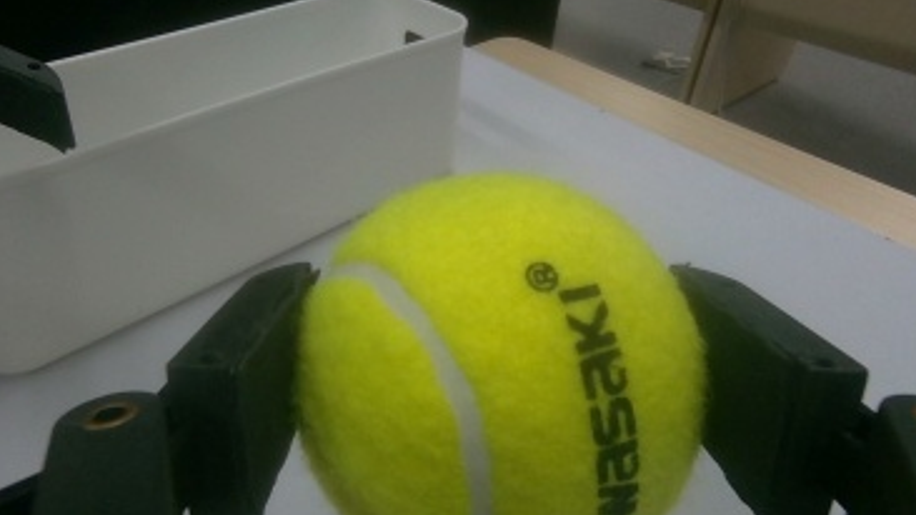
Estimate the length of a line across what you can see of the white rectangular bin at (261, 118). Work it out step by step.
True size: about 12.5 cm
Opposite edges: (132, 46), (238, 270)
Size in pixels = sqrt((238 - 132)^2 + (270 - 46)^2) = 248 px
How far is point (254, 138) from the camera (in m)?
0.243
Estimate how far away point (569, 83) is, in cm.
50.5
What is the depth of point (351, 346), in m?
0.066
